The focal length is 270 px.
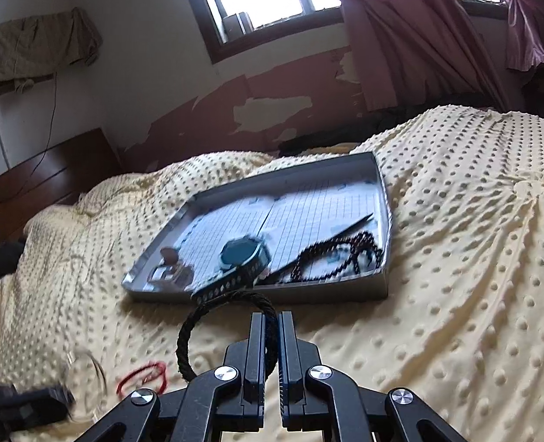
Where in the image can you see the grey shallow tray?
(382, 215)

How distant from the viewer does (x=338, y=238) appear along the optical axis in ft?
0.95

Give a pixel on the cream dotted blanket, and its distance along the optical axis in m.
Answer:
[481, 263], 0.172 m

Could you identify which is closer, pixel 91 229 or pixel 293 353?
pixel 293 353

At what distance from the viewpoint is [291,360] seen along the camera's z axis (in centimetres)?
8.1

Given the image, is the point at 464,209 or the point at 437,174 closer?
the point at 464,209

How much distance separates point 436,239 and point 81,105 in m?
1.86

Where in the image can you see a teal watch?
(244, 255)

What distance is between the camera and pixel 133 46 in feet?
3.75

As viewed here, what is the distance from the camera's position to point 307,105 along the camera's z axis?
111.2cm

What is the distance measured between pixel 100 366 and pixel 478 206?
446 millimetres

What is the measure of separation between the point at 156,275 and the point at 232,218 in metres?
0.15

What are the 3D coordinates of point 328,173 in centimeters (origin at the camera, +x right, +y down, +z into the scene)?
(8.7, -7.5, 40.6)

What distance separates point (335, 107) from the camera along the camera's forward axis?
3.525 feet

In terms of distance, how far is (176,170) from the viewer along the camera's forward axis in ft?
2.37

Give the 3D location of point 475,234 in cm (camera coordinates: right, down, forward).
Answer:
(19.6, 0.7, 20.4)

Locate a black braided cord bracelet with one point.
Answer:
(220, 328)

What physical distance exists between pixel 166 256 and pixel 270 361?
268 mm

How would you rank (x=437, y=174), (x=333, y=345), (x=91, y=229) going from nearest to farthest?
(x=333, y=345), (x=437, y=174), (x=91, y=229)

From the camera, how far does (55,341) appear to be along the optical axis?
9.65 inches

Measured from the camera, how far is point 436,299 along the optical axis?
171 millimetres
